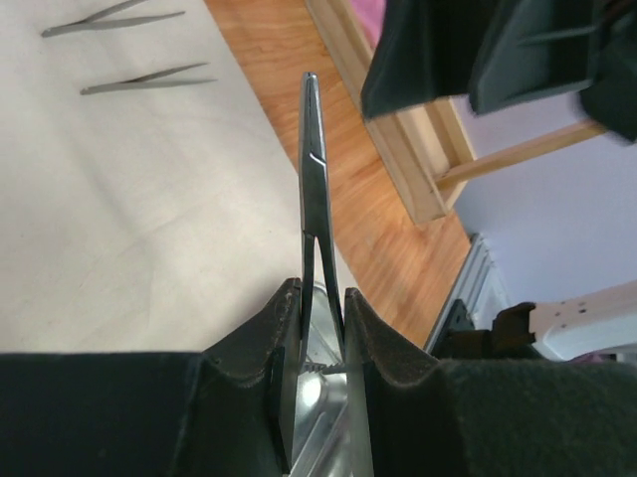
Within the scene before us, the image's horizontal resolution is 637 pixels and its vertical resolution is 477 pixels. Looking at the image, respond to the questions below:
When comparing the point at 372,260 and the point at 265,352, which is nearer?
the point at 265,352

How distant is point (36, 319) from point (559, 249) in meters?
0.83

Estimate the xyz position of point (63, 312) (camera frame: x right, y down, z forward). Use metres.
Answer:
(-0.165, 0.045, 0.243)

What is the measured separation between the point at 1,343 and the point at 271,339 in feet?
0.71

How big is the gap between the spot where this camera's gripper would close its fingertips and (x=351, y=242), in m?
0.34

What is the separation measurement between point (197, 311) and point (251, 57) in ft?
0.93

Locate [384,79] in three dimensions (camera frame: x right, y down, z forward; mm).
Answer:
(28, -76, 181)

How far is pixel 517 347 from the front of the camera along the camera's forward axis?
1.630ft

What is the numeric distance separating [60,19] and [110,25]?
3.6 cm

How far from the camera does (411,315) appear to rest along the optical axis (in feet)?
1.81

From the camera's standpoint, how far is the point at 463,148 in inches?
28.76

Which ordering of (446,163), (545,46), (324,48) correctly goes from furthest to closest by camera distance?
(446,163)
(324,48)
(545,46)

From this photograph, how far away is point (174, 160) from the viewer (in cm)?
32.4

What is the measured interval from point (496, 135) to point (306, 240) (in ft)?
2.31

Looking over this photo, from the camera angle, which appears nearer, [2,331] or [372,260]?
[2,331]

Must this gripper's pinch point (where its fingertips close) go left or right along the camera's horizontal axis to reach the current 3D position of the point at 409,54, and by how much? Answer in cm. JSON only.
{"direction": "right", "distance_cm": 4.3}

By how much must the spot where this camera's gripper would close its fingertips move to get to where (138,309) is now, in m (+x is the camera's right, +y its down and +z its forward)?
(-0.132, 0.030, 0.127)

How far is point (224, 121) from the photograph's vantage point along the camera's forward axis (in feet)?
1.22

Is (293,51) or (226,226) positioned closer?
(226,226)

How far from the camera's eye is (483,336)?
557mm

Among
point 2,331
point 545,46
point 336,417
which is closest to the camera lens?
point 545,46

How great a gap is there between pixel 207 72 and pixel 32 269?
0.765 feet

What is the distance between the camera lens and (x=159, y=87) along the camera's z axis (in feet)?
1.08

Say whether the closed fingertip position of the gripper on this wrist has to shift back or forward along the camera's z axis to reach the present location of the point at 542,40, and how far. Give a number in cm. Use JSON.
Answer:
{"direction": "forward", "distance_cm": 2.0}

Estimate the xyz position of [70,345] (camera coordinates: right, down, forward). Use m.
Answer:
(-0.160, 0.065, 0.242)

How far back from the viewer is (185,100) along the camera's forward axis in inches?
13.55

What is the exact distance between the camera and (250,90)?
1.326ft
